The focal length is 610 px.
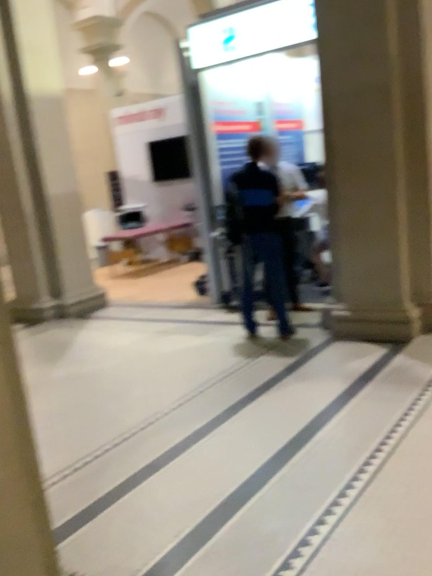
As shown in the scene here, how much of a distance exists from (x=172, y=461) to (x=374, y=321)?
2.25 meters

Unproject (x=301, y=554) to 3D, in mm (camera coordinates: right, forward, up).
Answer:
(331, 2334, -1031)

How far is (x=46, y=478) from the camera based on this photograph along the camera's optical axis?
3182mm

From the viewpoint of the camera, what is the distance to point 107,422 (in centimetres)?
389

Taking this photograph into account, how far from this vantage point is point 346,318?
195 inches

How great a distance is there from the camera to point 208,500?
9.20ft

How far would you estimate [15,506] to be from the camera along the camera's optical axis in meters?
1.60

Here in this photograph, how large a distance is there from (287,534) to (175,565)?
0.47 m

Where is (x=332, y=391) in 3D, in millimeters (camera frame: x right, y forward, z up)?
(767, 3997, -681)

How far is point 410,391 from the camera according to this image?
3834 mm

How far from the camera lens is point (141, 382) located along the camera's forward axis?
461 centimetres

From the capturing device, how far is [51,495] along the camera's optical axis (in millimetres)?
3004

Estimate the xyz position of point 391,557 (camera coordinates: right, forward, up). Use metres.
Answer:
(0.65, 2.25, -1.00)

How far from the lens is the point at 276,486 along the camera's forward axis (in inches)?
113
